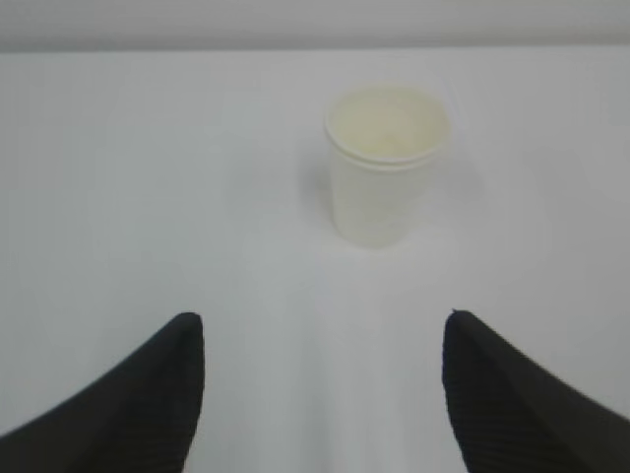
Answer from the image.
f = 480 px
**Pick the nearer of the point at (68, 238) and the cup at (384, 163).**
cup at (384, 163)

**Depth estimate for the point at (438, 168), please. Answer in millimeters. Just the number.**
381

**I want to know how far the point at (621, 305) is from the camera. Answer in millimeters. Just the number.**
303

**Is the point at (267, 228) nearer to the camera than the point at (141, 388), or the other way round?**
point at (141, 388)

**How far is the cup at (384, 163) located from the point at (315, 422) in millimeters? Just the number.**
141

